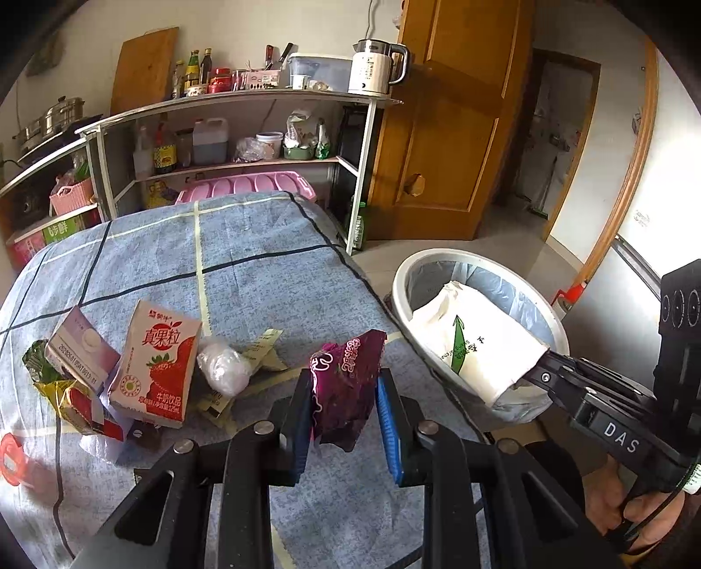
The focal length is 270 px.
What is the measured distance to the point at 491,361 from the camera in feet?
0.428

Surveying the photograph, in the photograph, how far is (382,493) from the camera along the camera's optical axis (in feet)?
0.452

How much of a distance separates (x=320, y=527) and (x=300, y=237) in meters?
0.308

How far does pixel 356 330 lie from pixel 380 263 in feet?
3.453

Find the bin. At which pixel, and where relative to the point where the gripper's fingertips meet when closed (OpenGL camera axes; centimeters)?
(481,272), offset (20.8, 8.8, -24.9)

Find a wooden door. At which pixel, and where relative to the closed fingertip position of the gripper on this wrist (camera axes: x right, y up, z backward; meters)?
(456, 131), offset (0.539, 0.901, -0.916)

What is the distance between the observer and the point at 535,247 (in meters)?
1.860

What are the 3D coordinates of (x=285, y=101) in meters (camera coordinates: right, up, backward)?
(-0.303, 0.996, -1.005)

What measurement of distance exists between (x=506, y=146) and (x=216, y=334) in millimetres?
1687

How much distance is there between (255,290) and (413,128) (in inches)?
45.70

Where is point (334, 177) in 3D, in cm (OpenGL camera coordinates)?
(-7.1, 68.8, -132.0)

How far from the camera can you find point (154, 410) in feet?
0.385

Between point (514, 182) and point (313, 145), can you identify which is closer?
point (313, 145)

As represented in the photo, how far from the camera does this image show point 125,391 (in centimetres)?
11.3

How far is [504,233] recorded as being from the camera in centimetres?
188.8

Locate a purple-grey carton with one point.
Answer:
(80, 345)

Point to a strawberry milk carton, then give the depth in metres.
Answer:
(157, 367), 0.134 metres

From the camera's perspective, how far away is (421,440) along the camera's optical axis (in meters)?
0.073

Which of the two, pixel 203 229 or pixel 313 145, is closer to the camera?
pixel 203 229

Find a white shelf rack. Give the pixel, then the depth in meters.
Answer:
(244,131), 1.031 meters

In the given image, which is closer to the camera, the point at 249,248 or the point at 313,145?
the point at 249,248

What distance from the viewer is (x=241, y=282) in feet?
0.849

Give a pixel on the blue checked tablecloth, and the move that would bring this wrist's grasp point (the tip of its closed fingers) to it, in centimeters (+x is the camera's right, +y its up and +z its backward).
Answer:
(244, 263), offset (-11.5, 8.3, -15.4)
